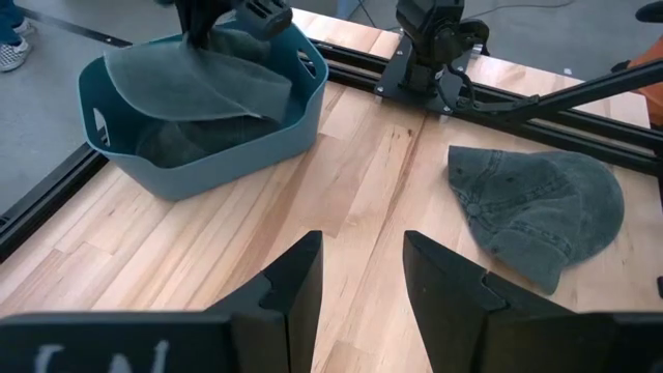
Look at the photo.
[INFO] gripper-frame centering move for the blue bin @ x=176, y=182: 0.20 m to the left / 0.07 m down
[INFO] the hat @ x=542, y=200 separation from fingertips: 0.37 m
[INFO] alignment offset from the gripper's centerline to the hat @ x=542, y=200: 0.24 m to the right / 0.09 m down
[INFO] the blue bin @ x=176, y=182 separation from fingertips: 0.35 m
